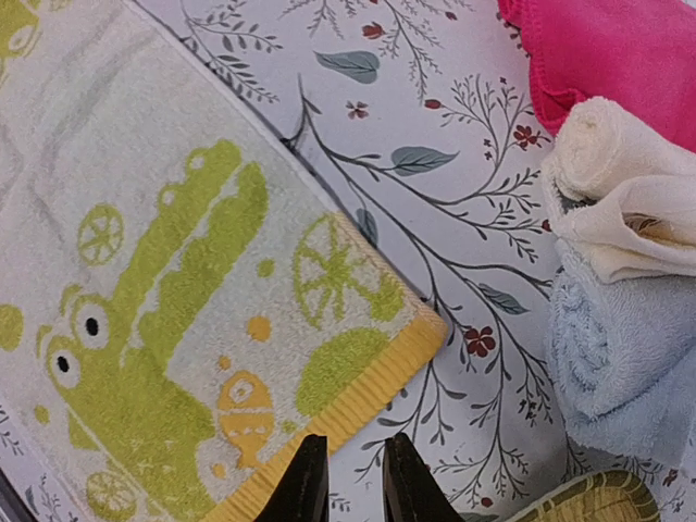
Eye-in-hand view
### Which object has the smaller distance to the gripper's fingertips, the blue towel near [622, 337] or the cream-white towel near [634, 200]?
blue towel

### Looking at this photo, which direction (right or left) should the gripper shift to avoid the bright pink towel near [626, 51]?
left

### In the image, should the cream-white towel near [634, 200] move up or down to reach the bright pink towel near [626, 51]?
up

